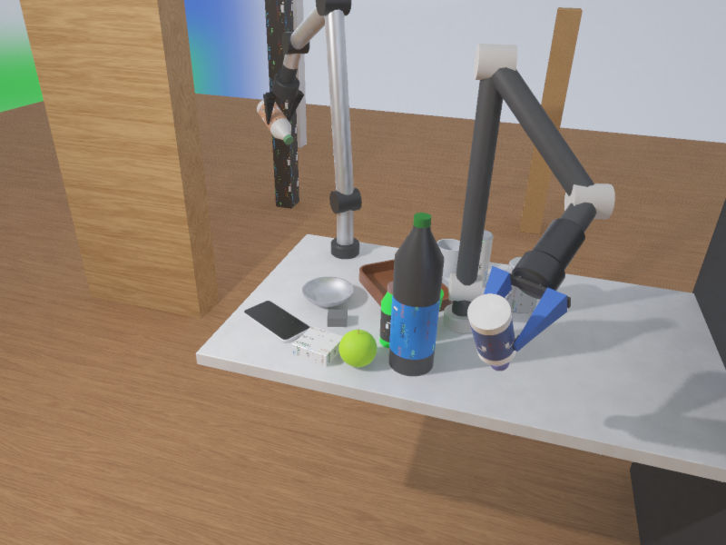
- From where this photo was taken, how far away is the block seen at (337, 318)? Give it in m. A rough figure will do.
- I'd say 1.2 m.
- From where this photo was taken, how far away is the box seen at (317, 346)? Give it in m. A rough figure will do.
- I'd say 1.1 m.
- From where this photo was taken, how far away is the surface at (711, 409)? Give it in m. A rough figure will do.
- I'd say 1.0 m.
